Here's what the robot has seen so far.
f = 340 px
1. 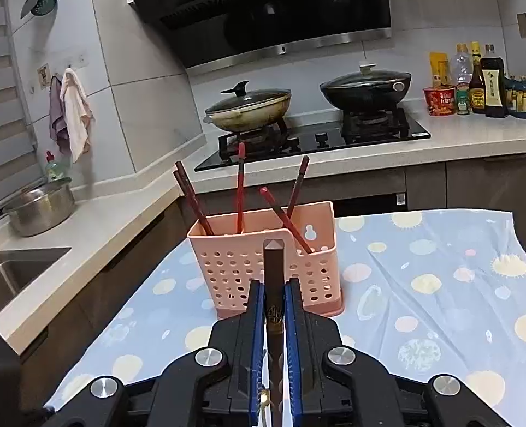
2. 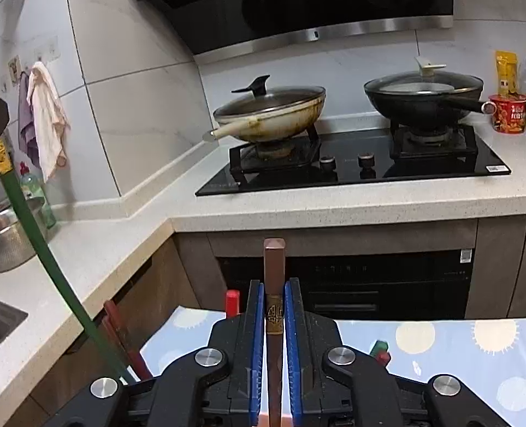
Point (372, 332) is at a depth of sixteen inches.
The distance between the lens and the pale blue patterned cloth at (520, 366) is eleven inches.
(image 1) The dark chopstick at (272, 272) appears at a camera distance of four inches.
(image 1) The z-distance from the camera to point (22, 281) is thirty-one inches.
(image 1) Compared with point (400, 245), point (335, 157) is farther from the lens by fourteen inches.
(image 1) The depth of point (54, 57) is thirty-seven inches.
